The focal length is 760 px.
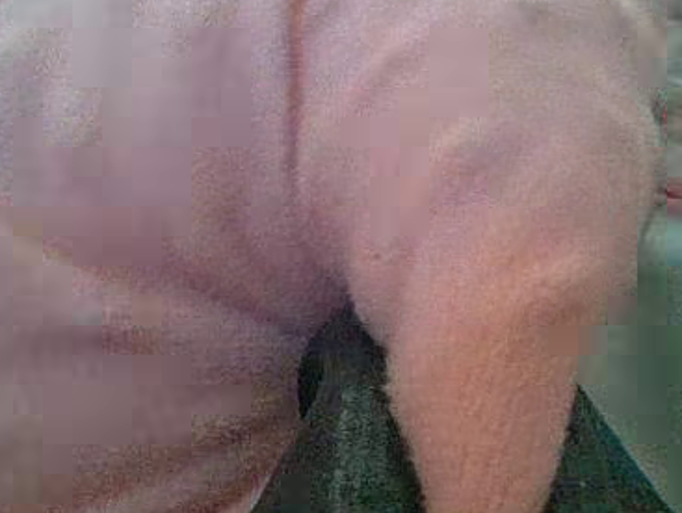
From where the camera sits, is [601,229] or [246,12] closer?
[601,229]

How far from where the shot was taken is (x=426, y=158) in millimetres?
74

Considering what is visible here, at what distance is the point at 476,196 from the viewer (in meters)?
0.067

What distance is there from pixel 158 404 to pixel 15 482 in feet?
0.062

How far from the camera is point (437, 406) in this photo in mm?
62

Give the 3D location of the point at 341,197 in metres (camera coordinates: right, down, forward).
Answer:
(0.000, -0.006, 0.085)

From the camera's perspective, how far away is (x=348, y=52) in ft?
0.305

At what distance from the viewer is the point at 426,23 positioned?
0.089 m

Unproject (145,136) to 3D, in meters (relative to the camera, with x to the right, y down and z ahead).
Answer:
(-0.025, -0.016, 0.101)

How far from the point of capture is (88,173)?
101 mm

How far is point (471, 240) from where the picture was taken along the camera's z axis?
0.065 metres

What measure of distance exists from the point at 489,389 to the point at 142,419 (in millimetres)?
53

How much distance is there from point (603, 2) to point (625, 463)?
2.46 inches

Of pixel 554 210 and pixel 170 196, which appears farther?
pixel 170 196

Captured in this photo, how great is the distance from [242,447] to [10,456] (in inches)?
1.11

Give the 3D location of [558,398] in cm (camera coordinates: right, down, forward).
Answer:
(1.8, 1.2, 6.2)

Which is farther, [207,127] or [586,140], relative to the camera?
[207,127]

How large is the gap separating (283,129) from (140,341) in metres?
0.033

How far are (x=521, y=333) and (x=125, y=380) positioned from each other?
0.187ft

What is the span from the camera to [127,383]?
9.8 centimetres

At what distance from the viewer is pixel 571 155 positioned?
2.71 inches
